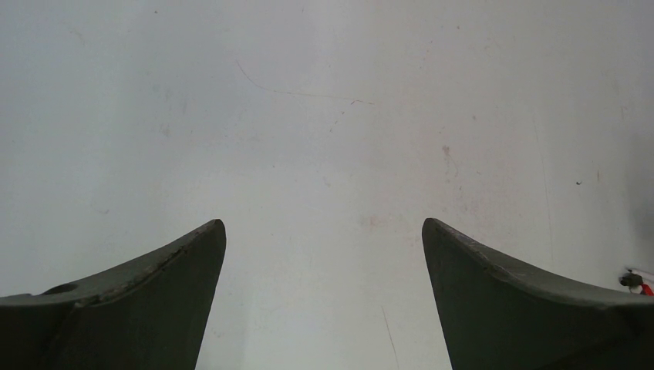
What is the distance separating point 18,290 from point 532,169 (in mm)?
590

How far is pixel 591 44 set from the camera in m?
0.56

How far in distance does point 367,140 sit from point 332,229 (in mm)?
114

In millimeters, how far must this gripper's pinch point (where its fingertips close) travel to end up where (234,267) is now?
208

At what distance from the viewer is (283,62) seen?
377 mm

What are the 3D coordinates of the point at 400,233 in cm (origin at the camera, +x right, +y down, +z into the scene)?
(8.3, 5.6, 38.8)

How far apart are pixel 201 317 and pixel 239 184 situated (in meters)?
0.23

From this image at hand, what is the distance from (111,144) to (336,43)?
269mm

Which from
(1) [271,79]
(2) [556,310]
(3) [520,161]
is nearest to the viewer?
(2) [556,310]

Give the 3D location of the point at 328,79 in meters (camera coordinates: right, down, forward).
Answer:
(-0.001, -0.125, 0.391)

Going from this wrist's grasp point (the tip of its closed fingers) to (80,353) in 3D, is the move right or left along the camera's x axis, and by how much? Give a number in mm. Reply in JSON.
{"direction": "left", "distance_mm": 44}

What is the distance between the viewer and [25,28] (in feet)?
0.99

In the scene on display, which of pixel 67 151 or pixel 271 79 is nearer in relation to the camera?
pixel 67 151

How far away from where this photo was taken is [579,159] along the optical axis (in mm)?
503

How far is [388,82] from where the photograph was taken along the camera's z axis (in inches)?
16.38

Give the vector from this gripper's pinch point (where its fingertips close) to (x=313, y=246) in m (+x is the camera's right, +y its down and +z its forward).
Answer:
(-0.014, 0.047, 0.204)

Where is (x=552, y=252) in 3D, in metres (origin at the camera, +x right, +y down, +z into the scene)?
(0.310, 0.092, 0.456)

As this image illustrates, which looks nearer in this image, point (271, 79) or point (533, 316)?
point (533, 316)

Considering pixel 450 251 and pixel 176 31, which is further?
pixel 176 31

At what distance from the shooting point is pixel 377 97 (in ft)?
1.34

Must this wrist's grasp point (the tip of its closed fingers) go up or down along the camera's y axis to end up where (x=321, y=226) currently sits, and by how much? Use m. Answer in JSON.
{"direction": "down", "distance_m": 0.026}

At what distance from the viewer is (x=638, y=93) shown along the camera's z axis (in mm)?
575

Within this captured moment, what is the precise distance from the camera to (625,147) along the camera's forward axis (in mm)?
541

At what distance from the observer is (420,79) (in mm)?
433

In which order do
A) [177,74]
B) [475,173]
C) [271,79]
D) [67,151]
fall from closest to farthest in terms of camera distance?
[67,151]
[177,74]
[271,79]
[475,173]

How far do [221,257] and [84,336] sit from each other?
0.08m

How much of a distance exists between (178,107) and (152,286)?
0.29 m
